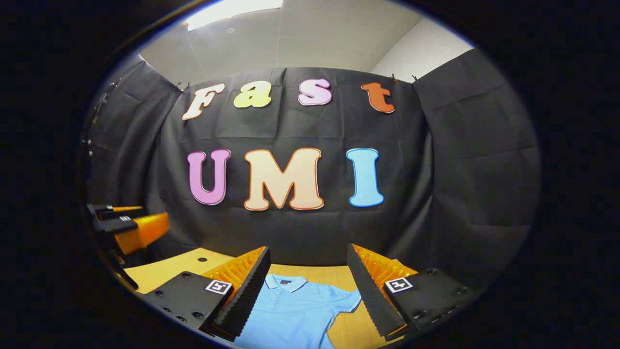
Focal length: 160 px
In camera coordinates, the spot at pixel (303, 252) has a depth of 64.9 cm.
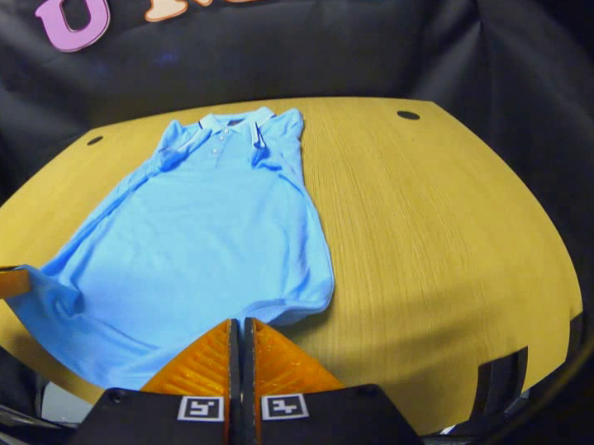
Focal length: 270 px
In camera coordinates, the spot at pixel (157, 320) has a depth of 21.6 cm.
